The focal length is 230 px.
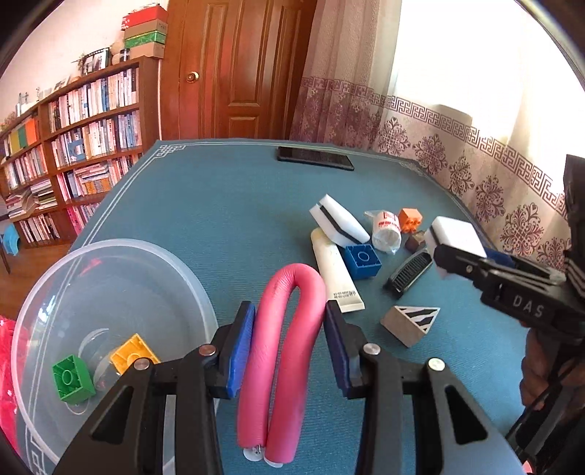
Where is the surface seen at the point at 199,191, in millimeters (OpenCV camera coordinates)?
(-138, -91, 321)

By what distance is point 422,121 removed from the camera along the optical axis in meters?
0.519

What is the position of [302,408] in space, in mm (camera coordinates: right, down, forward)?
(6, 68, 78)

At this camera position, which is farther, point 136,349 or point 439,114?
point 439,114

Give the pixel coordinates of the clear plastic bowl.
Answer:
(48, 292)

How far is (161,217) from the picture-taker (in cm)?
26.5

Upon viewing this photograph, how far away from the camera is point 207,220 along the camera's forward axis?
27.2 cm

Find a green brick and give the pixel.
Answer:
[71, 382]

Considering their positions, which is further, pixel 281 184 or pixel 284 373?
pixel 281 184

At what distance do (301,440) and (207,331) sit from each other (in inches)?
4.04

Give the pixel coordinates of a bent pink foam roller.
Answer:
[289, 329]

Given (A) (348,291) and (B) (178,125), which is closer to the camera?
(A) (348,291)

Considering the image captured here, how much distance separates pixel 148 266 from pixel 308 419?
182 millimetres

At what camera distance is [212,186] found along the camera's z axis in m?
0.335

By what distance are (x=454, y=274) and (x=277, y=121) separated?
1324mm

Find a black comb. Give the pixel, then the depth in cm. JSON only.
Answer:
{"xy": [410, 272], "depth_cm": 22.9}

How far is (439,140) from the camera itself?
1.667 feet

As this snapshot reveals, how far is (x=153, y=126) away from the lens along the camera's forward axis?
0.944 meters

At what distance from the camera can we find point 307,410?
13.1cm

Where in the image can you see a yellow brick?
(132, 354)

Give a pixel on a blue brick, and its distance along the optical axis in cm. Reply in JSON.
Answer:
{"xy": [362, 261], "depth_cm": 22.2}

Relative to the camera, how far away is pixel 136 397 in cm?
4.7

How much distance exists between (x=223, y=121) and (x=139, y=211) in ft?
3.597
